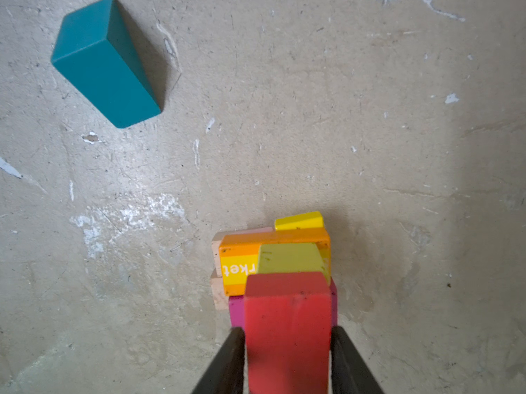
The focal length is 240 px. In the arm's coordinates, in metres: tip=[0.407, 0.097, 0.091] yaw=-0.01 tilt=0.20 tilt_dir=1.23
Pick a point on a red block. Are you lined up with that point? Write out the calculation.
Red block: pixel (288, 299)
Spot straight below the gripper: (283, 341)
Offset right in the picture ~ 0.001 m
Offset up in the picture ~ 0.027 m
Picture right, in the arm's axes = (cos(yaw), sin(yaw)) = (cos(-0.01), sin(-0.01)) = (1.000, -0.010)
Picture up, in the arm's axes = (-sin(yaw), cos(yaw)) = (0.010, 1.000)
Move = offset right * picture right + offset up * picture up = 0.001 * (1.000, -0.010) + 0.027 * (0.010, 1.000) = (0.001, 0.027) m
Goal = tip + move = (0.407, 0.097) + (0.001, 0.027) = (0.408, 0.124) m
Length of the move = sqrt(0.001**2 + 0.027**2) = 0.027 m
Lined up (within 0.02 m)? 0.027 >= 0.02, so no
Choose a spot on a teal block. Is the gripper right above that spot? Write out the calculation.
Teal block: pixel (95, 57)
Spot straight below the gripper: (283, 341)
Offset right in the picture ~ -0.087 m
Offset up in the picture ~ 0.109 m
Picture right, in the arm's axes = (cos(yaw), sin(yaw)) = (cos(-0.01), sin(-0.01)) = (1.000, -0.010)
Picture up, in the arm's axes = (-sin(yaw), cos(yaw)) = (0.010, 1.000)
Move = offset right * picture right + offset up * picture up = -0.087 * (1.000, -0.010) + 0.109 * (0.010, 1.000) = (-0.086, 0.110) m
Goal = tip + move = (0.407, 0.097) + (-0.086, 0.110) = (0.321, 0.207) m
Length of the move = sqrt((-0.086)**2 + 0.110**2) = 0.140 m
Lined up (within 0.02 m)? 0.140 >= 0.02, so no
